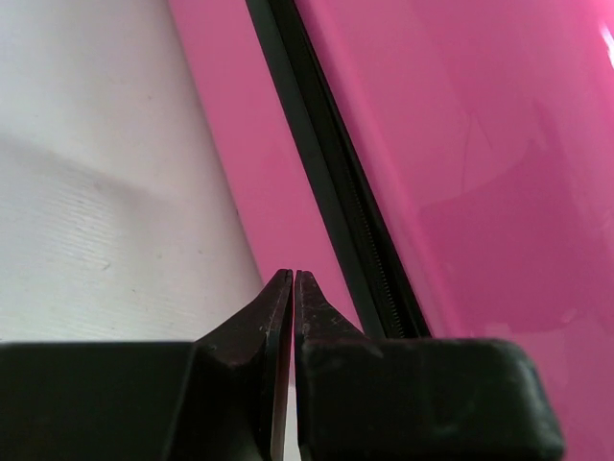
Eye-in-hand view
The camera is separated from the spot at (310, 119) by 16.9 cm.
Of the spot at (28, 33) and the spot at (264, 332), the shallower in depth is the spot at (264, 332).
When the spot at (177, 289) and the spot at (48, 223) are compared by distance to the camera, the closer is the spot at (48, 223).
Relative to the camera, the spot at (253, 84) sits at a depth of 20.2 cm.
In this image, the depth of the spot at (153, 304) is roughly 21.4 cm.
